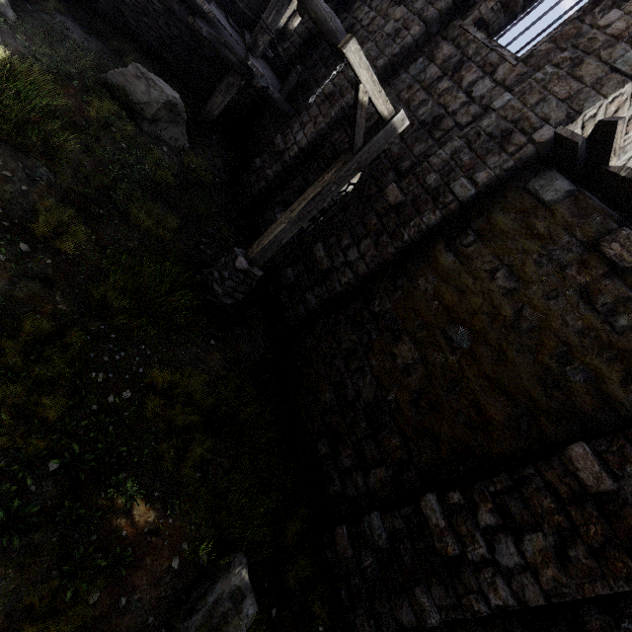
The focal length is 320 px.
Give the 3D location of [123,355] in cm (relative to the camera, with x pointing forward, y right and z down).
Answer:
(458, -278, 57)

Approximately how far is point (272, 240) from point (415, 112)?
15.2 ft

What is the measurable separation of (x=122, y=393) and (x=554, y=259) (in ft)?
21.4

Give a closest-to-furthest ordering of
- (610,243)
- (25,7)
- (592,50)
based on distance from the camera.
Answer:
(610,243), (592,50), (25,7)

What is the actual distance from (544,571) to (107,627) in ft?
15.7

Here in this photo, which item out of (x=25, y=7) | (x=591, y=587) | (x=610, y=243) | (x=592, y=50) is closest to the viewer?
(x=591, y=587)

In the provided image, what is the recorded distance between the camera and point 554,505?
148 inches

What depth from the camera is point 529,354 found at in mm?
4605

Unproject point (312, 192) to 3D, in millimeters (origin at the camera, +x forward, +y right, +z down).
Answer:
(5480, -60, -2149)

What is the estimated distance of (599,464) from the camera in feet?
11.9

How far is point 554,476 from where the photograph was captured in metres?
3.83

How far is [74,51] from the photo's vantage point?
21.0 feet

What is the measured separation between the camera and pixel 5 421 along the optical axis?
3244mm

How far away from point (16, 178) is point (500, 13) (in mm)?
9751

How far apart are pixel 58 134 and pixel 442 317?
7.23m

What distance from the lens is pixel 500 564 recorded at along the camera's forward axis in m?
3.89

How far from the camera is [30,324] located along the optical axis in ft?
12.6

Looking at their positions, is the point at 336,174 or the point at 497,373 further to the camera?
the point at 336,174

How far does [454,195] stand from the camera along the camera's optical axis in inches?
223

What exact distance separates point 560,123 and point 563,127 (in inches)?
8.6

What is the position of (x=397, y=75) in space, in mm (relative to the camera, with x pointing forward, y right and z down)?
(7801, 2011, -5936)

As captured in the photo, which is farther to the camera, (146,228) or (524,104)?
(146,228)

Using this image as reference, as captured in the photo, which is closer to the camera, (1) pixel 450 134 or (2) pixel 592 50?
(2) pixel 592 50
